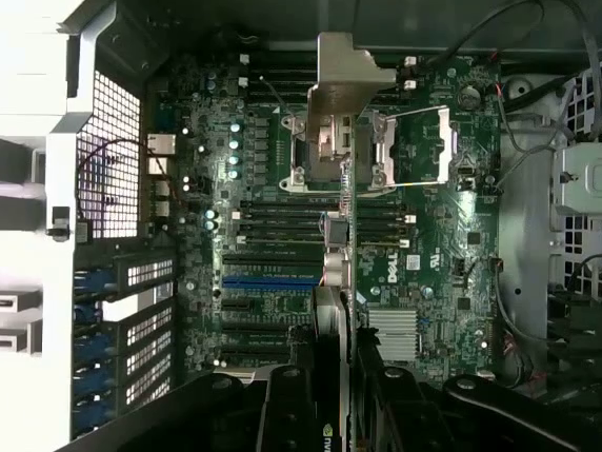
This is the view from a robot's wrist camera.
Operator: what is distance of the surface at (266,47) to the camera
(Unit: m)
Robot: roughly 0.369 m
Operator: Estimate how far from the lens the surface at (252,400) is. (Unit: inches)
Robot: roughly 4.0 in
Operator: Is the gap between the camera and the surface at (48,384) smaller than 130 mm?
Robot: no
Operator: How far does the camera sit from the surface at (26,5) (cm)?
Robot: roughly 40.6 cm
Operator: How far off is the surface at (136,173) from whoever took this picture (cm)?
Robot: roughly 33.3 cm
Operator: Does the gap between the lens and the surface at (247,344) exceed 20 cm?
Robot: yes
